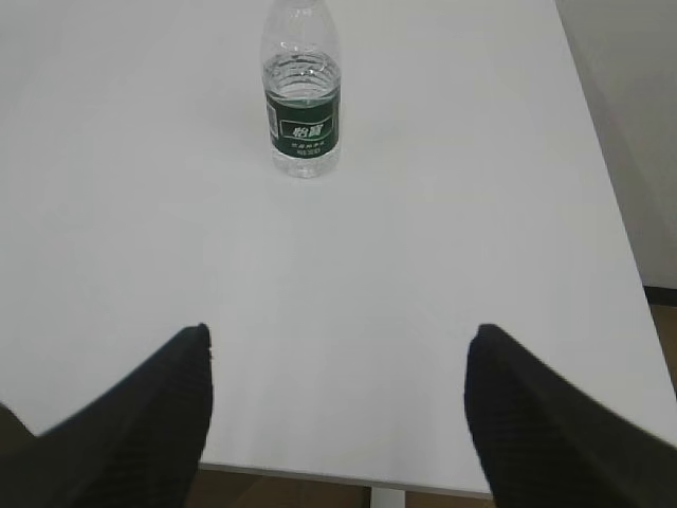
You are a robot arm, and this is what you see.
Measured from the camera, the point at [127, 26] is 56.7 cm away.
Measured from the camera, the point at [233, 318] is 37.9 cm away.
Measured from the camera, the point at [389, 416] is 34.2 cm away.
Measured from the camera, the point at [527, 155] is 49.4 cm away.
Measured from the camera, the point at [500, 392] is 9.7 cm away.
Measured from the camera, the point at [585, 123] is 52.5 cm away.
